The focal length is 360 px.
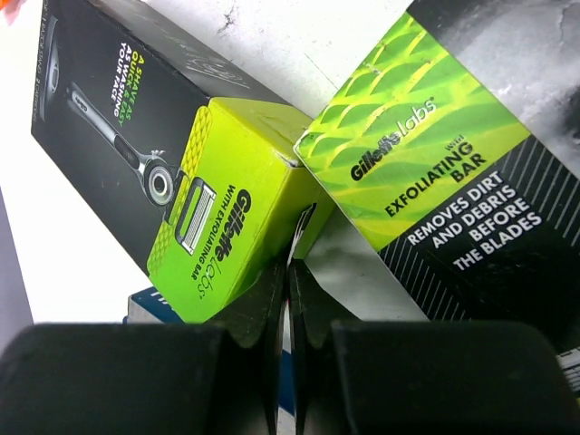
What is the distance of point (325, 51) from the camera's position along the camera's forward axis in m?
0.160

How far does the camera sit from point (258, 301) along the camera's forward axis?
9.5 centimetres

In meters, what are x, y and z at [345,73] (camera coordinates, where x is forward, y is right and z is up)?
(0.156, 0.025, 0.062)

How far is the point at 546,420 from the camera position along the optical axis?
0.028 m

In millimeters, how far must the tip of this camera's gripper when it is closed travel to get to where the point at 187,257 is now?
41

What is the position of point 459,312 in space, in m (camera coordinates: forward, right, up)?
(0.093, 0.045, -0.025)

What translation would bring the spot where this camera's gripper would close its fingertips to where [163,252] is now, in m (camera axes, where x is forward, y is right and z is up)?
(0.014, -0.054, 0.002)

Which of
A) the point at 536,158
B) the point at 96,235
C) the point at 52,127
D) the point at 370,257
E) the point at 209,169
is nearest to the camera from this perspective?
the point at 536,158

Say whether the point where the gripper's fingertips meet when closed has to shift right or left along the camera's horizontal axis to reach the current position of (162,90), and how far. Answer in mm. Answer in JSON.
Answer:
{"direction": "left", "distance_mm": 48}

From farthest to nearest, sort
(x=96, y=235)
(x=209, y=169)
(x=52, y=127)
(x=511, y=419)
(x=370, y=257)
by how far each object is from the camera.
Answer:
(x=96, y=235) > (x=52, y=127) > (x=370, y=257) > (x=209, y=169) > (x=511, y=419)

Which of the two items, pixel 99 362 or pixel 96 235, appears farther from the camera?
pixel 96 235

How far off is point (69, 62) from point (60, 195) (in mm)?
196

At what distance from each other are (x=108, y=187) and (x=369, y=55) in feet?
0.474

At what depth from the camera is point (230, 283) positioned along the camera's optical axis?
0.142 meters

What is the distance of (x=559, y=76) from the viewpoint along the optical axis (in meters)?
0.073

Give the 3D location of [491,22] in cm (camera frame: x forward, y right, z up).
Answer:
(7.8, 4.5, 4.3)

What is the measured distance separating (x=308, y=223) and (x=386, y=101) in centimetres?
6.6

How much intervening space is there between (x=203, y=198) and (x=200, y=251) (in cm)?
2.3

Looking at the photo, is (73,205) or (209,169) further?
(73,205)

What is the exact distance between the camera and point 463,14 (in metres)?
0.081

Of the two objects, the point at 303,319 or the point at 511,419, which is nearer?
the point at 511,419

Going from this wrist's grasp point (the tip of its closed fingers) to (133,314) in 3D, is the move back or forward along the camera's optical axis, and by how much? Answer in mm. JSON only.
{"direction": "forward", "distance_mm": 78}

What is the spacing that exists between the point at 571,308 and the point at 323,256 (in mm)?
110

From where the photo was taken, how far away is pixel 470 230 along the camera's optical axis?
8.8 cm

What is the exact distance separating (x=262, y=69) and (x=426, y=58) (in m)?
0.111

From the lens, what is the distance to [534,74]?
0.075m

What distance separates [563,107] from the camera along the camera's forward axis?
7.3 cm
